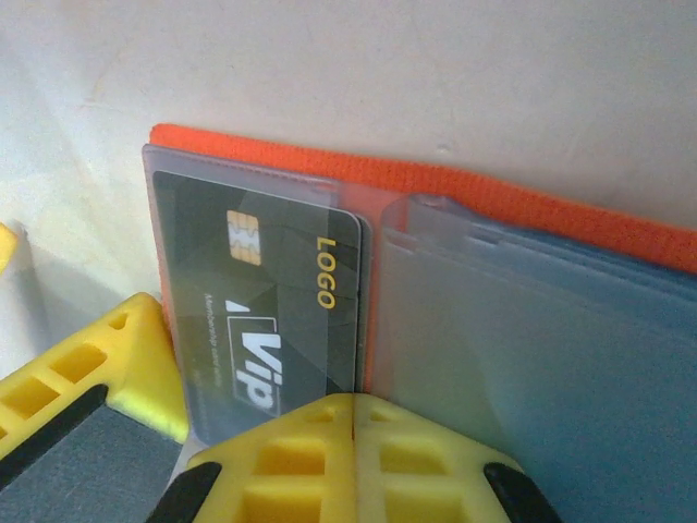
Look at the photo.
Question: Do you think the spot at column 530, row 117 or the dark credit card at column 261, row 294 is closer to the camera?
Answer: The spot at column 530, row 117

